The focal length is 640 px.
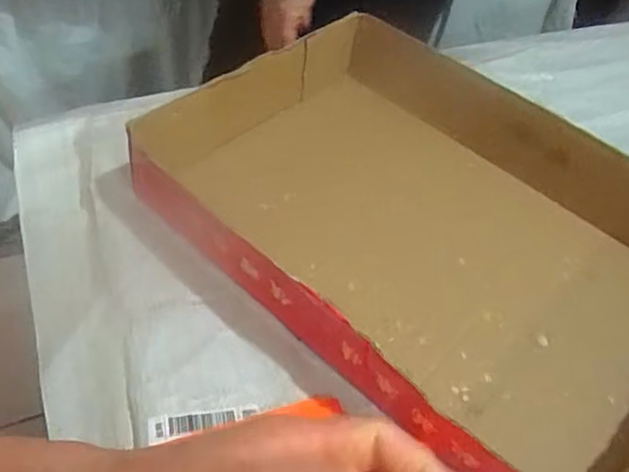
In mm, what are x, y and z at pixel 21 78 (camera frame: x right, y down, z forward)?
(-500, -270, 1076)

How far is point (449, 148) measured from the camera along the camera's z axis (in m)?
0.705

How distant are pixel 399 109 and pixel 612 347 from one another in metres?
0.347

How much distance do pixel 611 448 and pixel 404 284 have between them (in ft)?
0.674

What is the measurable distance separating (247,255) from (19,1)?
72.7cm

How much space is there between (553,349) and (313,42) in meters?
0.397

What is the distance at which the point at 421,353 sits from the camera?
532 mm

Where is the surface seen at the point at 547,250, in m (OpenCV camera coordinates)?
(0.226, 0.013, 0.615)

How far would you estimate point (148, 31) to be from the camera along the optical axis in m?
1.098

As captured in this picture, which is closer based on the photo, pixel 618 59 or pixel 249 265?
pixel 249 265

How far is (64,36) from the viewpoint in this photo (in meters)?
1.050

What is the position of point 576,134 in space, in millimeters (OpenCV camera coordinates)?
(260, -101, 622)

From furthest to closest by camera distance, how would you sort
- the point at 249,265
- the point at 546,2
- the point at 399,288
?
1. the point at 546,2
2. the point at 399,288
3. the point at 249,265

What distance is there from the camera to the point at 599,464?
1.576 feet

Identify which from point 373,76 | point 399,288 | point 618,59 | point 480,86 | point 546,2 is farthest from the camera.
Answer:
point 546,2

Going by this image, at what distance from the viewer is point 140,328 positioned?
52.2 cm

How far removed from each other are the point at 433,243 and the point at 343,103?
22.8 centimetres

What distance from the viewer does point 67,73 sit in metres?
1.100

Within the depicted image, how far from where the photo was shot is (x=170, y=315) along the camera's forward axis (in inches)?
21.02

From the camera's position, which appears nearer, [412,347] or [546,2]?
[412,347]

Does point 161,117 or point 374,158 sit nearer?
point 161,117

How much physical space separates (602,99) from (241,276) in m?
0.554

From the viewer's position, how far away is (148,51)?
1.126m
